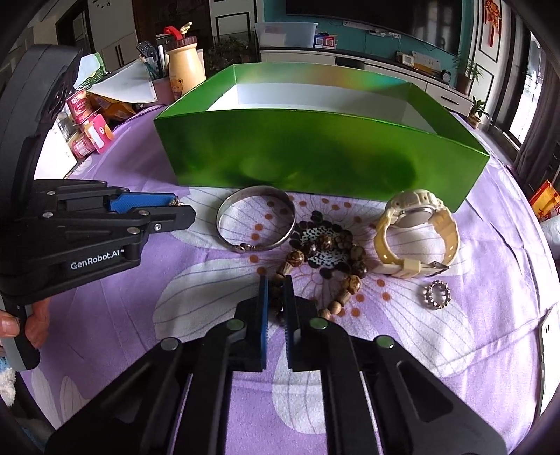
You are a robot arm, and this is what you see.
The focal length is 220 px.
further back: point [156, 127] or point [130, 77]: point [130, 77]
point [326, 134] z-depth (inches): 5.1
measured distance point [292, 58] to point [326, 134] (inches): 68.9
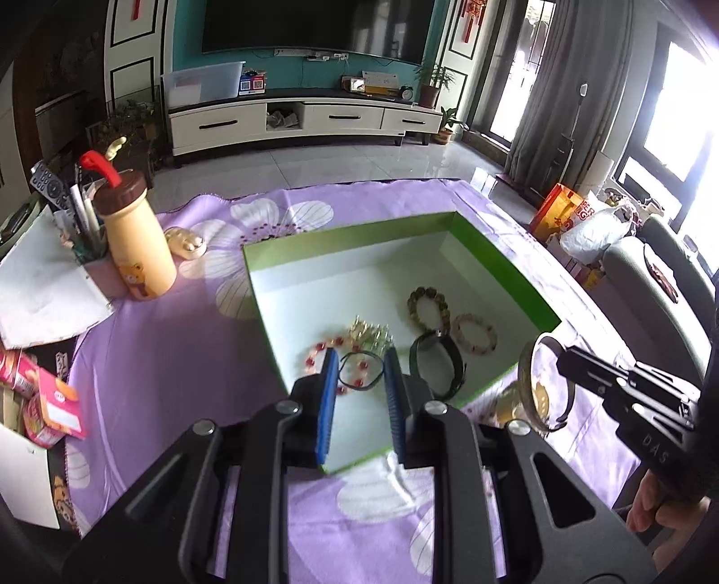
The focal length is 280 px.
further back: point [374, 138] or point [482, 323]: point [374, 138]
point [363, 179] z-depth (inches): 59.1
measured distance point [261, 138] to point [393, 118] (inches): 38.6
